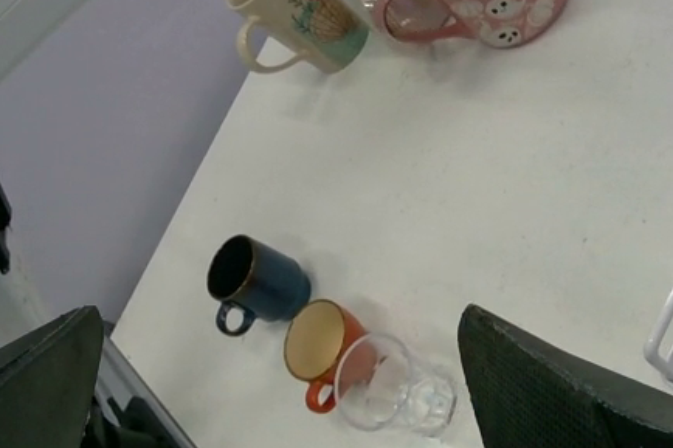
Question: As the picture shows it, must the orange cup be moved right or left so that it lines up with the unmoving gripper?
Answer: left

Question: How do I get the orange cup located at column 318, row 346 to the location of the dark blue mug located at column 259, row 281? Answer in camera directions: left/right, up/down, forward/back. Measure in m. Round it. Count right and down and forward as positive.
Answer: -0.05, -0.04, +0.06

